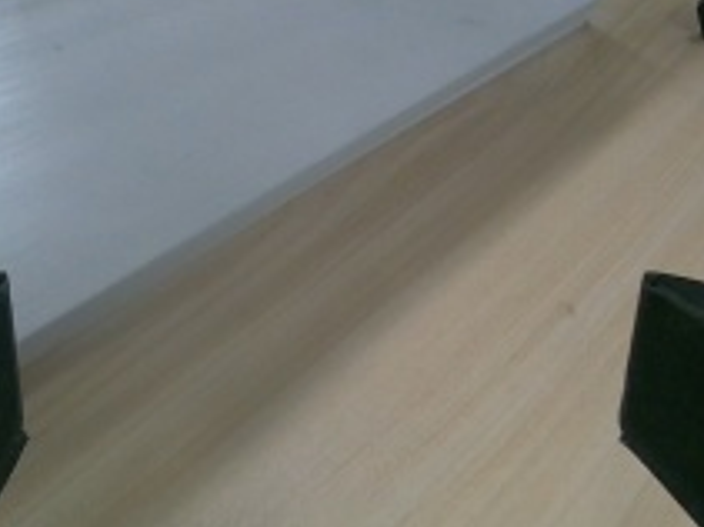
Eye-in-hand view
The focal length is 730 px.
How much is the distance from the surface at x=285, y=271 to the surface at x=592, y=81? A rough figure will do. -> 210mm
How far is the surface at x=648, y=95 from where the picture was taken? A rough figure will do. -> 364mm
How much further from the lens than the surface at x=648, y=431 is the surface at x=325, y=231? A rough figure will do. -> 141mm
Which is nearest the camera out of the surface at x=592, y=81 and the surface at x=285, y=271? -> The surface at x=285, y=271
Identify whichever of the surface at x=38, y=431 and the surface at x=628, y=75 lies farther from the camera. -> The surface at x=628, y=75
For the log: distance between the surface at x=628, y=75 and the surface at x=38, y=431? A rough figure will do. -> 324mm
